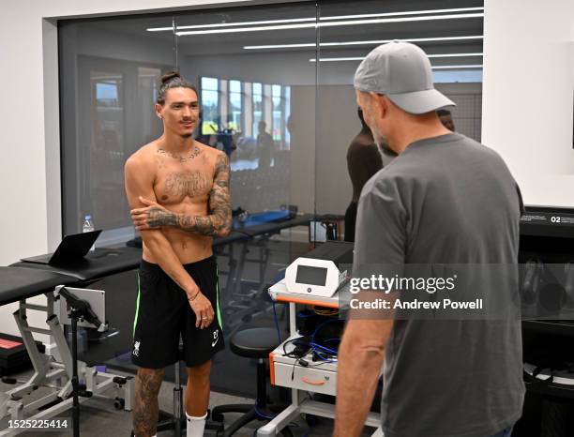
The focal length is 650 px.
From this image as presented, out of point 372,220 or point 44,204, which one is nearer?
point 372,220

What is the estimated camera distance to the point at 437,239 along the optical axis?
127 centimetres

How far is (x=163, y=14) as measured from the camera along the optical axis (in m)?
3.90

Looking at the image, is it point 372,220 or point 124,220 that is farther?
point 124,220

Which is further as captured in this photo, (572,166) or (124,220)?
(124,220)

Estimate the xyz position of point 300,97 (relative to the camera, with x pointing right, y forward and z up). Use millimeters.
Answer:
(74, 3521, 657)

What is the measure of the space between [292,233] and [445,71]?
1.20 m

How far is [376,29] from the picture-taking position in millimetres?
3340

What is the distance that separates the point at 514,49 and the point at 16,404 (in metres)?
2.85

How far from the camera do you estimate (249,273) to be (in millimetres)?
3793

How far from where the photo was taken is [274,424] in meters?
2.98

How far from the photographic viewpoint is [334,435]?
1380mm

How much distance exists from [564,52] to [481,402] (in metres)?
1.97

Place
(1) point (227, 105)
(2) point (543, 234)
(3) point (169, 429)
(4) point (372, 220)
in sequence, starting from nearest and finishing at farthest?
(4) point (372, 220) < (2) point (543, 234) < (3) point (169, 429) < (1) point (227, 105)

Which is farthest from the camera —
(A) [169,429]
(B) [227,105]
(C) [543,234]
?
(B) [227,105]

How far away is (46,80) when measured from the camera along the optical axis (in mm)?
4203

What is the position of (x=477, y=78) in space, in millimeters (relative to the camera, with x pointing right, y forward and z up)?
(905, 3090, 665)

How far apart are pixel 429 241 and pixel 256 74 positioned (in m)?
2.56

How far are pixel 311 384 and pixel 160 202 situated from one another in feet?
3.37

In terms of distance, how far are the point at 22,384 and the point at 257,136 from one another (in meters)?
1.90

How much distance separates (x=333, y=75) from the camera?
11.2 ft

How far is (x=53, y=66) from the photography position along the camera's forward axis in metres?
4.25

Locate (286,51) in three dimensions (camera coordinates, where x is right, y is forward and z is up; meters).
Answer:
(0.00, 3.56, 0.92)
